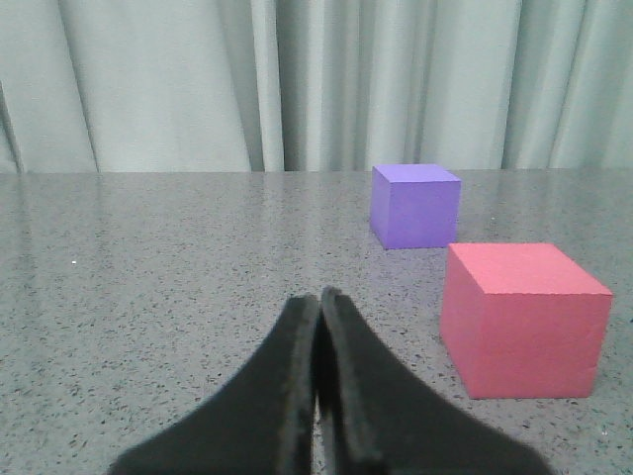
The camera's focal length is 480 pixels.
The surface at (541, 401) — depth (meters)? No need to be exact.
Estimated at 0.24 meters.
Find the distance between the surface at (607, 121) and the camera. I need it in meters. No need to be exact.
Somewhere near 0.70 meters.
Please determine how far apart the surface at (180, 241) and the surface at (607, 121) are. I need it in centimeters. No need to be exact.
Just about 62 centimeters.
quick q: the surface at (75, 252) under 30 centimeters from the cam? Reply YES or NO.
NO
